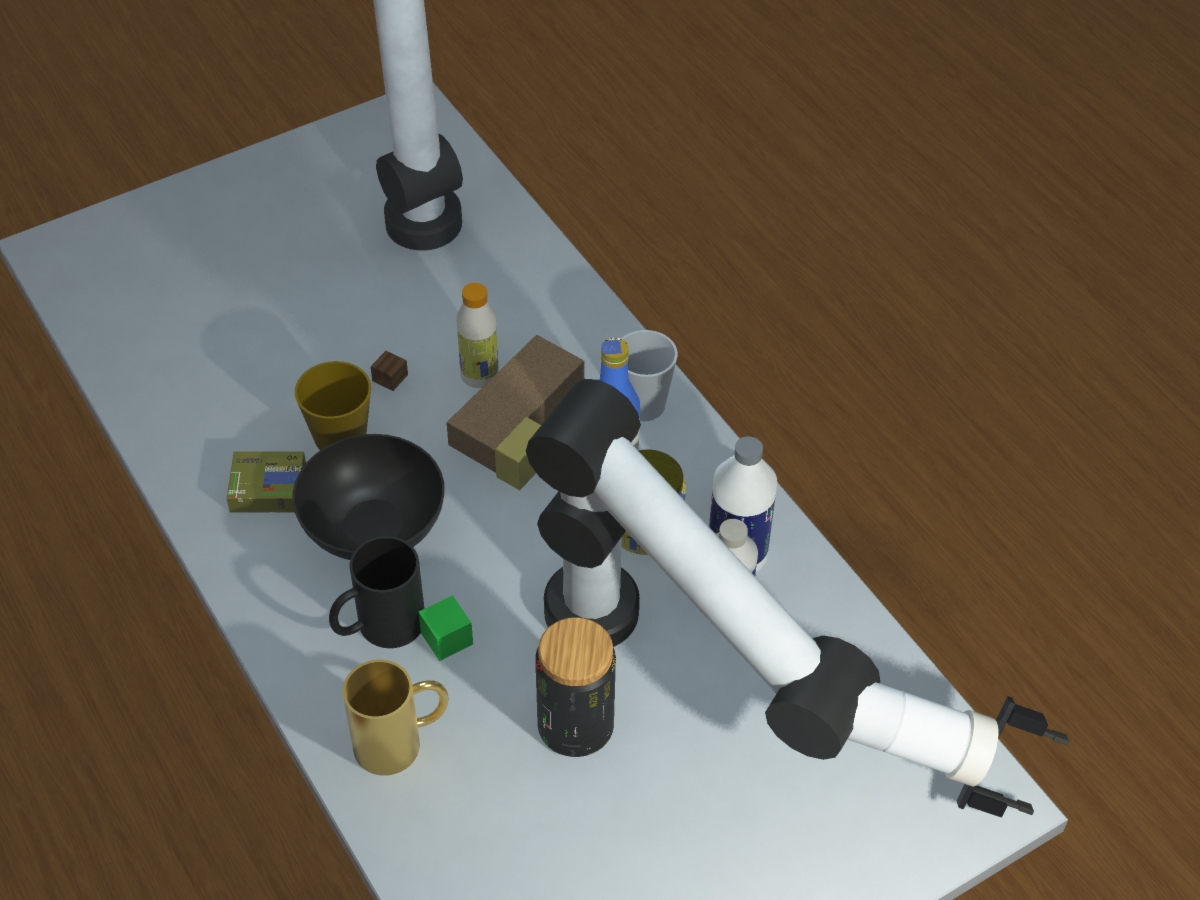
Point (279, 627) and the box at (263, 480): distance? 0.19m
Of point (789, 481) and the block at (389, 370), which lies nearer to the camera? The block at (389, 370)
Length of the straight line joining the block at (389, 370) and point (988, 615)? 1.18m
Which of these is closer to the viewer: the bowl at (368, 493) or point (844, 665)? Point (844, 665)
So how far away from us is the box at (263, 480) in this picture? 2.14m
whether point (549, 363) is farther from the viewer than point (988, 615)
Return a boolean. False
